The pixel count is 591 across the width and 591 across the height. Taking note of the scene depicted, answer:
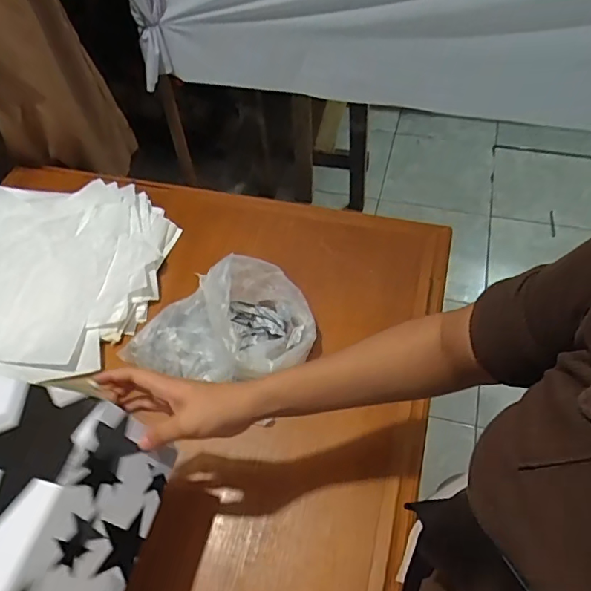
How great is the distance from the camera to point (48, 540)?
38.1cm

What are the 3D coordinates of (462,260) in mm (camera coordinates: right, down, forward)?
(543, -114, 1634)

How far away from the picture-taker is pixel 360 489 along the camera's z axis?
1.856 ft

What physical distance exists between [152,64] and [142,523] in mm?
926

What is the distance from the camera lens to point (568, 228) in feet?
5.334

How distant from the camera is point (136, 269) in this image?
727 mm

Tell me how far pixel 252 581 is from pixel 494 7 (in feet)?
2.942

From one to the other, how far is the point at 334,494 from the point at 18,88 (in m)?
0.777

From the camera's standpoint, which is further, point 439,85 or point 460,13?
point 439,85

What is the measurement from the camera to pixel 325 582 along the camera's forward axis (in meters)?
0.520

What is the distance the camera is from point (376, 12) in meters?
0.867

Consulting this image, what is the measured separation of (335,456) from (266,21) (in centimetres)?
76.5

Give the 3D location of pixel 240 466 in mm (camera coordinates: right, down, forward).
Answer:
(-65, 200, 589)

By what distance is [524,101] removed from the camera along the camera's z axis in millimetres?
1023

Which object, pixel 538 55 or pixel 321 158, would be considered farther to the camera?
pixel 321 158

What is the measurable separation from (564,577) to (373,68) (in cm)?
90.4

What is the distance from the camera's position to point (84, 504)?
1.334 ft

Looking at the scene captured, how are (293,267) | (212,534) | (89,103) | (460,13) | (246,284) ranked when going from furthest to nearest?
(89,103)
(460,13)
(293,267)
(246,284)
(212,534)

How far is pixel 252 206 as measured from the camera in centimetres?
82.8

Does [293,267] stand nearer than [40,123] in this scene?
Yes

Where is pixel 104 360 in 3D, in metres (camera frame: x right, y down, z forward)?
(-0.258, 0.088, 0.679)

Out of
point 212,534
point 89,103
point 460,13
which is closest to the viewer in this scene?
point 212,534

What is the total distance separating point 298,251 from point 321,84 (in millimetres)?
403
